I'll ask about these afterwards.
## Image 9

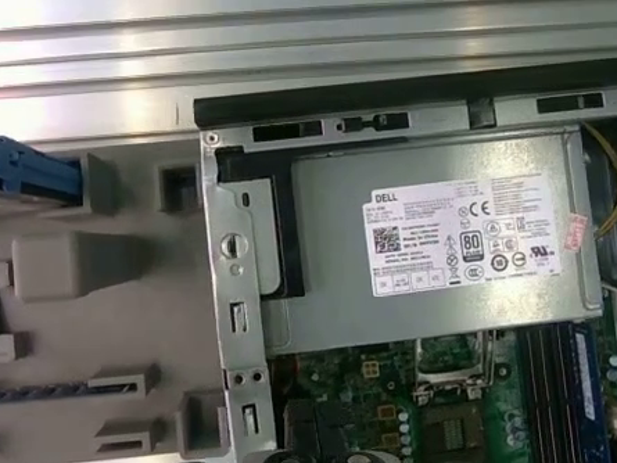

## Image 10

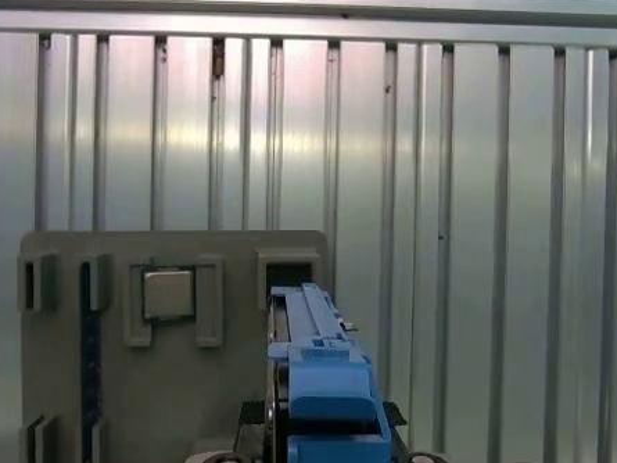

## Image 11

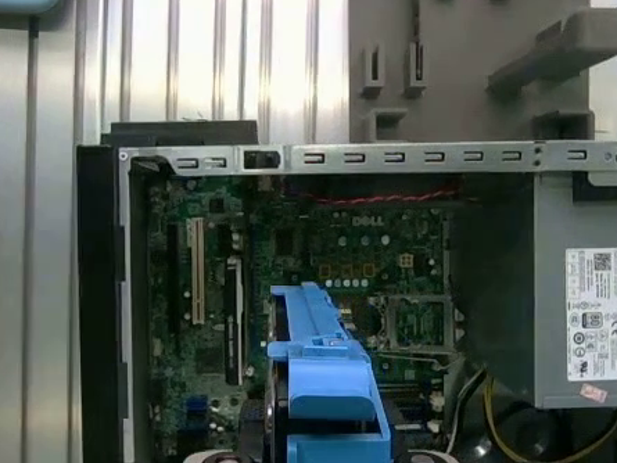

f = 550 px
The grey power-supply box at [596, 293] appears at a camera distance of 33 cm.
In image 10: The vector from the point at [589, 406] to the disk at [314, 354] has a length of 35 cm.
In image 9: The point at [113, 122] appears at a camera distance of 37 cm.
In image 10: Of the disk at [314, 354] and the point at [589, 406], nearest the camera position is the disk at [314, 354].
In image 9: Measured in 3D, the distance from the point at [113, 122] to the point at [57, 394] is 18 cm.
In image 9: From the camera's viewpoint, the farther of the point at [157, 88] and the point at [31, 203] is the point at [157, 88].
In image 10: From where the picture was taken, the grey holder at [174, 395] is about 37 cm away.
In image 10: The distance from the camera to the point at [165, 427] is 37 cm.
